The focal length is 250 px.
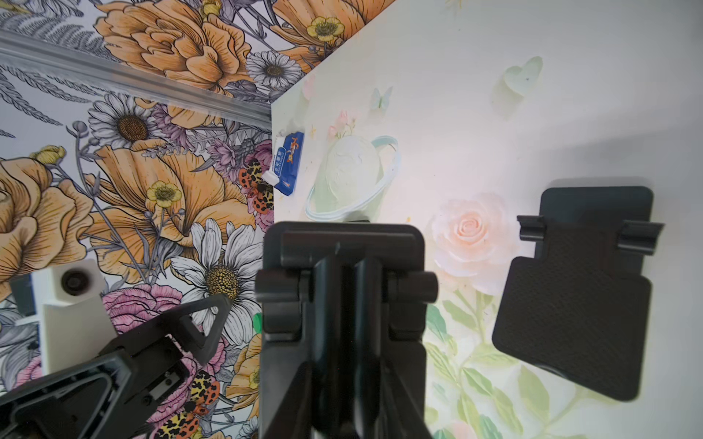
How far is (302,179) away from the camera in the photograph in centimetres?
57.9

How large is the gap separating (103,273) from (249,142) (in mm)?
440

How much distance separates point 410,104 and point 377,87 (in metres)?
0.077

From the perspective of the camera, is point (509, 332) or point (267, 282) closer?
point (267, 282)

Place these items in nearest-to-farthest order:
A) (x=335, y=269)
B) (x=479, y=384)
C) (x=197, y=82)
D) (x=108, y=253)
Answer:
(x=335, y=269), (x=479, y=384), (x=108, y=253), (x=197, y=82)

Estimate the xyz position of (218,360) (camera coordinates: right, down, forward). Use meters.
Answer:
(-0.339, 0.326, 0.659)

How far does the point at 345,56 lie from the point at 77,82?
0.533 metres

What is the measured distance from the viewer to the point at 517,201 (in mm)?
267

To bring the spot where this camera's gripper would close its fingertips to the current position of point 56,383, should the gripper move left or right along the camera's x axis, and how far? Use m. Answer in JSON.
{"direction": "left", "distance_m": 0.167}

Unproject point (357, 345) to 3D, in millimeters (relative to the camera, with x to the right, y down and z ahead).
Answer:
(4, 37, 85)

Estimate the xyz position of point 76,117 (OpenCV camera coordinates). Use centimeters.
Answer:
(-53.5, -20.8, 49.0)

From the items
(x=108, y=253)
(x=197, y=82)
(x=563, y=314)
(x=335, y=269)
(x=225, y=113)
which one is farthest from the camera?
(x=225, y=113)

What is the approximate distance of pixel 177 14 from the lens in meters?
0.395

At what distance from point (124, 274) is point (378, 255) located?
0.667m

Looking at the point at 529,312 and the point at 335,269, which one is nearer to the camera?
the point at 335,269

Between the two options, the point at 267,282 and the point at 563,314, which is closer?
the point at 267,282

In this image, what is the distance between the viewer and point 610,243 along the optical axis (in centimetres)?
15.9

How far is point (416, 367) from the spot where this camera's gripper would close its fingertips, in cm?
2.8

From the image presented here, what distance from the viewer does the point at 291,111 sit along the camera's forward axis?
60.5 cm

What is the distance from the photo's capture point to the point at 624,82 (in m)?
0.208

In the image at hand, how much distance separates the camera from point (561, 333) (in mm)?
155

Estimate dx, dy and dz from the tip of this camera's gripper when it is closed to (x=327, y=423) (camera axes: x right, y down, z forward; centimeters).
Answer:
(-0.6, 0.7, -1.7)

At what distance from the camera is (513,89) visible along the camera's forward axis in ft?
0.872

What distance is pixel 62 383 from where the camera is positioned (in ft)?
0.466

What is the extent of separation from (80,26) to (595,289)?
2.436ft

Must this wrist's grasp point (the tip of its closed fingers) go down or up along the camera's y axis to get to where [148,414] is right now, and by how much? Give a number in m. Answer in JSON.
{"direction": "down", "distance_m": 0.086}

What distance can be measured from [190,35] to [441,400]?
2.251ft
